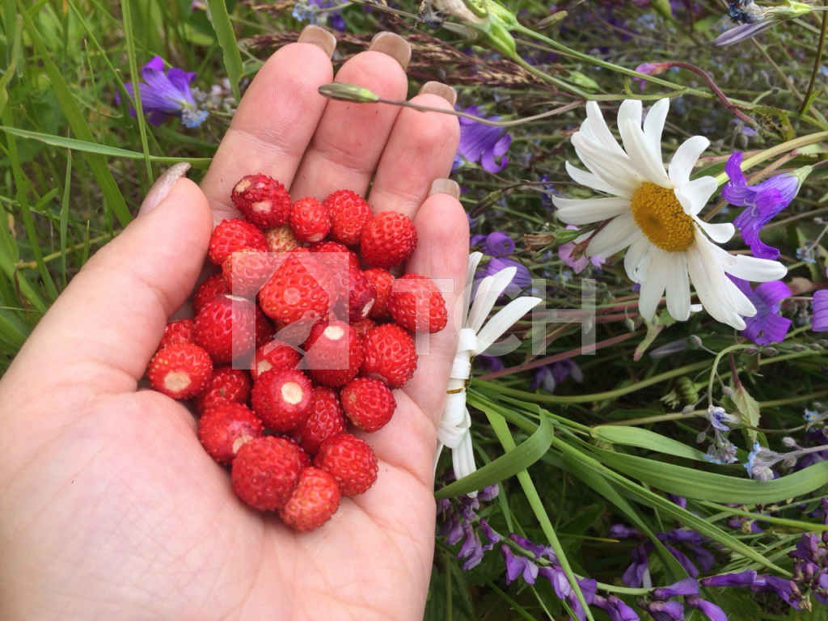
Input: Compute the real length of the second white daisy seen at (657,217).
Output: Looks like 0.058 meters.
Input: Give me the width of the cluster of wild strawberries seen at (306,350), please.
Output: I'd estimate 0.058 meters.
Input: To grasp the wild strawberry seen at (297,289), what opening width is needed?
Output: 0.015 meters or so.
